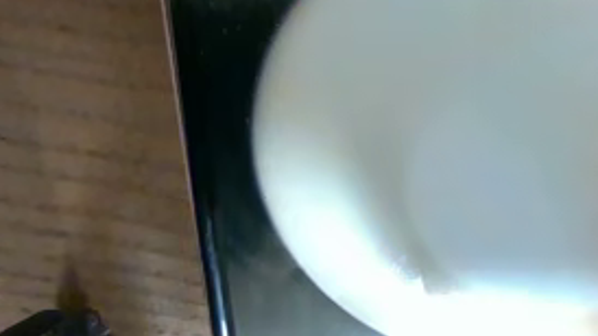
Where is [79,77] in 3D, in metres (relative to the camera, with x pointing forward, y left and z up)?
(0.088, 0.025, 0.011)

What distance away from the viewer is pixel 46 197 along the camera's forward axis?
96 mm

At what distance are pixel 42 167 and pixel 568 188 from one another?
0.210ft

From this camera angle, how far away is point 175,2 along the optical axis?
0.264 feet

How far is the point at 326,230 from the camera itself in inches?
3.38

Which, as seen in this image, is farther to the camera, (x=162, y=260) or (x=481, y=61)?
(x=162, y=260)

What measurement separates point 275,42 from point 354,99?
0.035 feet

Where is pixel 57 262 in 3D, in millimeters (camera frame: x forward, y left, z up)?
(101, 31, -12)

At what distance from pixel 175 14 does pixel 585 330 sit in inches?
2.42

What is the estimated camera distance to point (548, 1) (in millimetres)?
70

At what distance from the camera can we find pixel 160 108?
0.290 feet

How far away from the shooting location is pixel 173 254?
3.82 inches

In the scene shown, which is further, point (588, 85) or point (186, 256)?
point (186, 256)

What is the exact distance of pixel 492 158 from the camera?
78 millimetres

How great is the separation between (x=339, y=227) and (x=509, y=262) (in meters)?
0.021

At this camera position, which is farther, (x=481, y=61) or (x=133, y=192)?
(x=133, y=192)

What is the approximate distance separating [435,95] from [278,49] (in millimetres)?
18

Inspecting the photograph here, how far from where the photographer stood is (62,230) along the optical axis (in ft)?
0.322

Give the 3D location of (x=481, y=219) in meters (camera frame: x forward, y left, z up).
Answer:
(0.081, -0.021, -0.006)

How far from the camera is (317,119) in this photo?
0.264 feet
